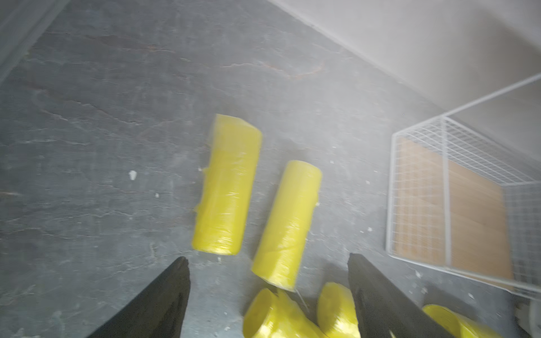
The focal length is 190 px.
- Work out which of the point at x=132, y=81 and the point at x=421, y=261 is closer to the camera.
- The point at x=132, y=81.
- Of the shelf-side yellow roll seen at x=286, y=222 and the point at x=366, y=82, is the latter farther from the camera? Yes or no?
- Yes.
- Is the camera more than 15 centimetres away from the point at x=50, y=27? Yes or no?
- Yes.
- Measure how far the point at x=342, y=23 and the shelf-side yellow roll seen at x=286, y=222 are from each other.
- 35.7 centimetres.
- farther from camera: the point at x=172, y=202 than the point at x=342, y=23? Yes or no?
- No.
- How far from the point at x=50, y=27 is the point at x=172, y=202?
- 23.6 centimetres.
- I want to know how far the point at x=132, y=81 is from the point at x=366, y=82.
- 37.5 centimetres.
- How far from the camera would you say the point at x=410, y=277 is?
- 29.9 centimetres.
